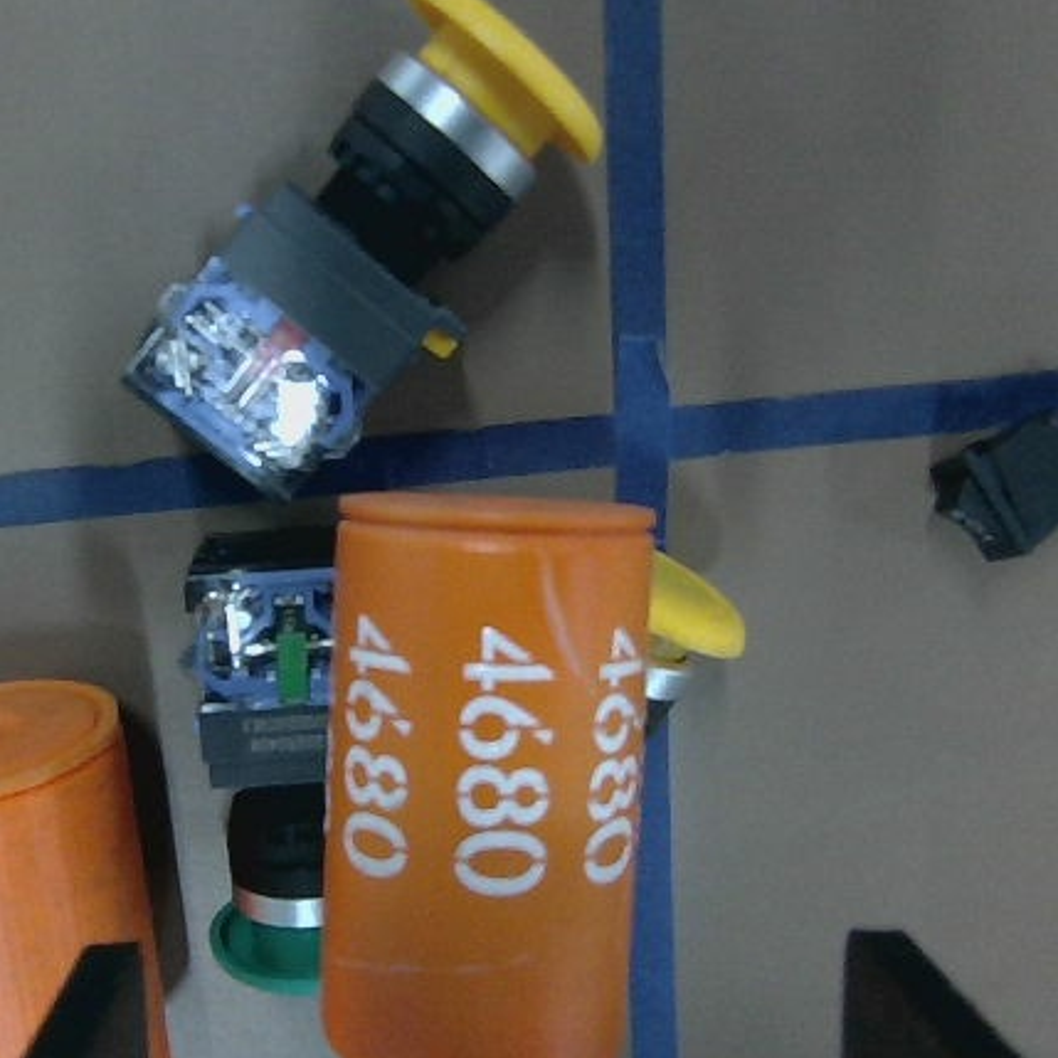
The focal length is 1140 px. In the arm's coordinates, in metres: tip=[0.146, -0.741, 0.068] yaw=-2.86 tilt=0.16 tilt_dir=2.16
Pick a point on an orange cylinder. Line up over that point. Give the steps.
Orange cylinder: at (487, 822)
Going straight down, the gripper lands at: (484, 961)
Gap right in the image: about -0.001 m
Gap up in the image: about 0.027 m
Image right, in the arm's axes = (cos(yaw), sin(yaw)) = (cos(-2.86), sin(-2.86)) = (-0.961, -0.278)
Image up, in the arm's axes = (-sin(yaw), cos(yaw)) = (0.278, -0.961)
Move = gap right * image right + gap up * image up = -0.001 * (-0.961, -0.278) + 0.027 * (0.278, -0.961) = (0.008, -0.026) m
Goal = tip + move = (0.146, -0.741) + (0.008, -0.026) = (0.154, -0.767) m
Length of the move = sqrt(0.008^2 + (-0.026)^2) = 0.027 m
Already lined up (within 0.02 m)? 0.027 >= 0.02, so no
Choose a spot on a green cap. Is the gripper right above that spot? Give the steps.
Green cap: at (260, 950)
Going straight down, the gripper lands at: (484, 961)
Gap right in the image: about -0.035 m
Gap up in the image: about -0.023 m
Image right, in the arm's axes = (cos(yaw), sin(yaw)) = (cos(-2.86), sin(-2.86)) = (-0.961, -0.278)
Image up, in the arm's axes = (-sin(yaw), cos(yaw)) = (0.278, -0.961)
Move = gap right * image right + gap up * image up = -0.035 * (-0.961, -0.278) + (-0.023) * (0.278, -0.961) = (0.027, 0.032) m
Goal = tip + move = (0.146, -0.741) + (0.027, 0.032) = (0.173, -0.709) m
Length of the move = sqrt(0.027^2 + 0.032^2) = 0.042 m
Lined up (within 0.02 m)? 0.042 >= 0.02, so no
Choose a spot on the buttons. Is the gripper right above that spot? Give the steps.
Buttons: at (307, 341)
Going straight down, the gripper lands at: (484, 961)
Gap right in the image: about -0.024 m
Gap up in the image: about 0.084 m
Image right, in the arm's axes = (cos(yaw), sin(yaw)) = (cos(-2.86), sin(-2.86)) = (-0.961, -0.278)
Image up, in the arm's axes = (-sin(yaw), cos(yaw)) = (0.278, -0.961)
Move = gap right * image right + gap up * image up = -0.024 * (-0.961, -0.278) + 0.084 * (0.278, -0.961) = (0.046, -0.074) m
Goal = tip + move = (0.146, -0.741) + (0.046, -0.074) = (0.192, -0.815) m
Length of the move = sqrt(0.046^2 + (-0.074)^2) = 0.087 m
Lined up (within 0.02 m)? 0.087 >= 0.02, so no
